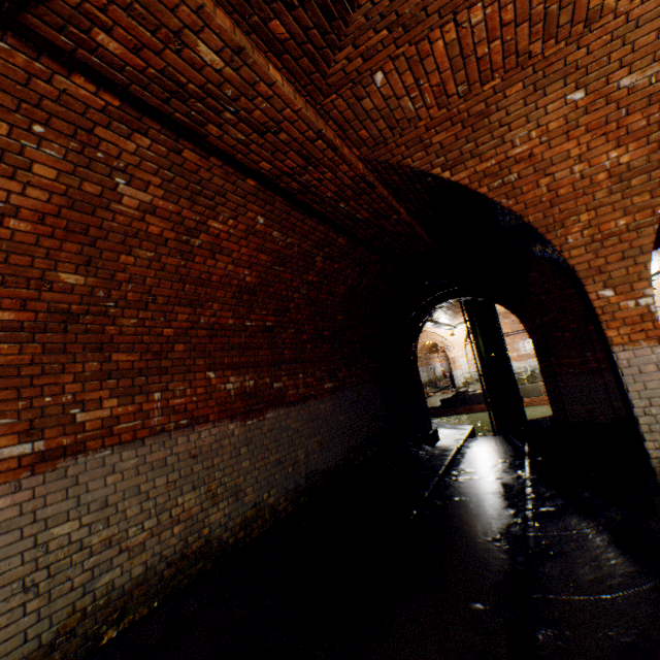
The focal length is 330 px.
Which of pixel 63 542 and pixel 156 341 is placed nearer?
pixel 63 542

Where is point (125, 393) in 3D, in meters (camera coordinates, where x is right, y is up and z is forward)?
(-2.17, -0.67, 3.49)

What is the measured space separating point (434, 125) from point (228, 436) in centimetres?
443

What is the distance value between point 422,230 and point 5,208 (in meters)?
5.30

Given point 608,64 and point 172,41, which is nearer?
point 172,41

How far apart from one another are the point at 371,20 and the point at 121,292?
10.3ft

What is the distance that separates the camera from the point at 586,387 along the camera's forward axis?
25.6ft

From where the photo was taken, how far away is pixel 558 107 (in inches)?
123

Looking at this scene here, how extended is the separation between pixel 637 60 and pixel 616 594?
15.3 ft

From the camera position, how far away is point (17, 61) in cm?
198

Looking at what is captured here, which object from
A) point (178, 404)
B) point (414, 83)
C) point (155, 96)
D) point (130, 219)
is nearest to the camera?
point (155, 96)

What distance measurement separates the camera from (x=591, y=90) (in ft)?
9.77

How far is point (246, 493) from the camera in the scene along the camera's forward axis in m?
4.58

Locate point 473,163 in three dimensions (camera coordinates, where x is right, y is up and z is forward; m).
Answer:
(1.58, 1.82, 3.62)

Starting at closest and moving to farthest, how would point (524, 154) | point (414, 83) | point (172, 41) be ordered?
point (172, 41) → point (414, 83) → point (524, 154)

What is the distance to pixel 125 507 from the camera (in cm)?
329

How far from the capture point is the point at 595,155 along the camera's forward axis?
338 cm

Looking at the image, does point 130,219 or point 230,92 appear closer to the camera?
point 230,92

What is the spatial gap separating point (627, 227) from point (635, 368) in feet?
5.20

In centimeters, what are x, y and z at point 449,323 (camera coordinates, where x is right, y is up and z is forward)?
(716, 40, 1984)

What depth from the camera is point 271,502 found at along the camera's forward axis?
4.92 m

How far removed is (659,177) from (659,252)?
39.1 feet

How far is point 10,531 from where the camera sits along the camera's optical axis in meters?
2.58
